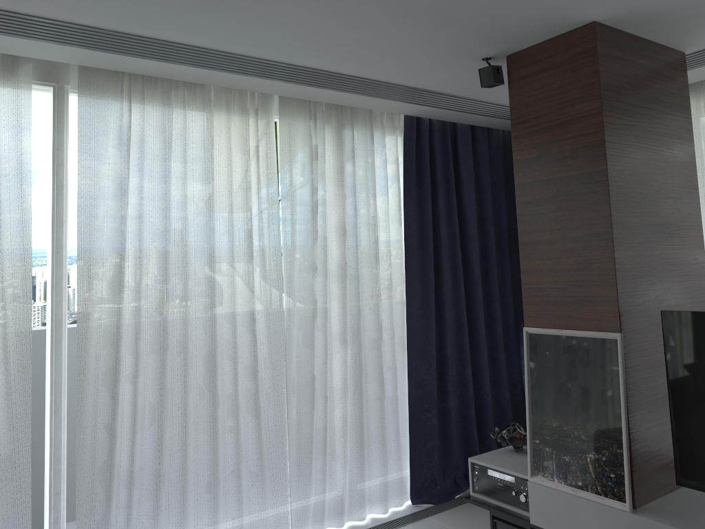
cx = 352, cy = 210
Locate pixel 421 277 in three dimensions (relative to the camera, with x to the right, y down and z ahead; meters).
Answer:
(0.47, 0.46, 4.14)

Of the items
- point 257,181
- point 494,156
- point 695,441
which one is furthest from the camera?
point 494,156

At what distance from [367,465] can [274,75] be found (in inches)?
95.2

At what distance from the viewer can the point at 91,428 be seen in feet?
9.48

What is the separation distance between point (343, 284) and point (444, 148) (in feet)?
4.33

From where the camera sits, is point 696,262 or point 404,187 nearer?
point 696,262

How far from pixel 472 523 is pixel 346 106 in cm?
266

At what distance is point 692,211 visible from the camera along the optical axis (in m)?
2.98

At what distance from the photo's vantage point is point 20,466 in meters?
2.73

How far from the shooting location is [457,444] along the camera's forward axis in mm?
4164

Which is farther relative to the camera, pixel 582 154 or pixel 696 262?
pixel 696 262

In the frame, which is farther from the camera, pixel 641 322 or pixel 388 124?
pixel 388 124

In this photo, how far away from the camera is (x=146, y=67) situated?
3.02 metres

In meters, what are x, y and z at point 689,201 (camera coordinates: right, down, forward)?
(1.65, -0.04, 2.98)

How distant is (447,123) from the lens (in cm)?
438

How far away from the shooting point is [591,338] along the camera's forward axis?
103 inches

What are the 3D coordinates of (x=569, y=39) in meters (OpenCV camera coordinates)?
(0.99, -0.77, 2.76)

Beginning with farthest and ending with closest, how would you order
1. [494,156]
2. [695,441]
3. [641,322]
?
1. [494,156]
2. [641,322]
3. [695,441]

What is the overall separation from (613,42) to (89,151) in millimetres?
2525

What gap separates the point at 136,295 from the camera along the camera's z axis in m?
3.04

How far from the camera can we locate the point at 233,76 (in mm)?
3206

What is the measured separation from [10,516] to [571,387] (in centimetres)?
255

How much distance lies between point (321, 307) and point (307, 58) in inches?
59.0
